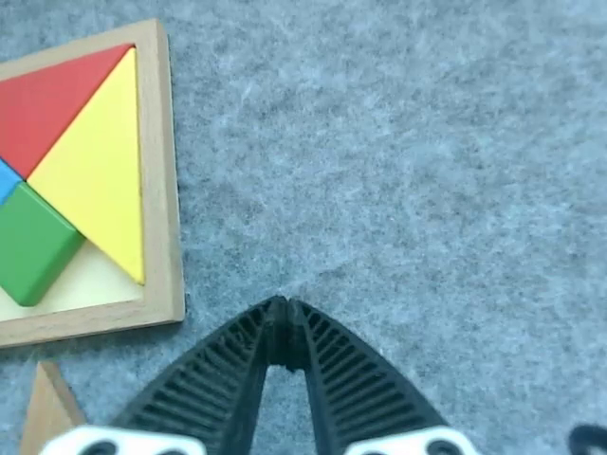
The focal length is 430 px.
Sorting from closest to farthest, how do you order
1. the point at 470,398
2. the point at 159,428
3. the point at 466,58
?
the point at 159,428, the point at 470,398, the point at 466,58

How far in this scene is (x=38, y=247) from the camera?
0.158m

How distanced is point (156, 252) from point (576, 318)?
136mm

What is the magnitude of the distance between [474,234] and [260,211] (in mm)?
73

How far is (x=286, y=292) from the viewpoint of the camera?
145 millimetres

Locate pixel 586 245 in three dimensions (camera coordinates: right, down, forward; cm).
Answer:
(8.2, 0.5, 13.0)

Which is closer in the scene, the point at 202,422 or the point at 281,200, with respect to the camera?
the point at 202,422

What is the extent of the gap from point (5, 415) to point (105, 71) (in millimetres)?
137

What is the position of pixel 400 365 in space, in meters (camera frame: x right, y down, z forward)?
(0.027, 0.043, 0.134)

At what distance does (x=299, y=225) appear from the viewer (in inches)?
5.87

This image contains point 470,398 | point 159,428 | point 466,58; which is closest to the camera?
point 159,428

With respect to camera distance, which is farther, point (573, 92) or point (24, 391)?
point (24, 391)

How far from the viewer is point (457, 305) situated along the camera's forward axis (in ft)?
0.439

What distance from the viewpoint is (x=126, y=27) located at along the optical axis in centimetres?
17.2

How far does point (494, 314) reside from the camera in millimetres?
131

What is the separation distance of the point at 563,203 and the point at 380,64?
0.253 feet

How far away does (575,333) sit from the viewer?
12.6cm

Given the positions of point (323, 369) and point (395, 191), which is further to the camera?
point (395, 191)

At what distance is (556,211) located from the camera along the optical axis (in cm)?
13.3

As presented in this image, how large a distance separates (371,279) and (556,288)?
55 mm

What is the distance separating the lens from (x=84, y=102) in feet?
0.552

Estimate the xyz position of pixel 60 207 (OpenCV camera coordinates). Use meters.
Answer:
(-0.095, -0.008, 0.160)
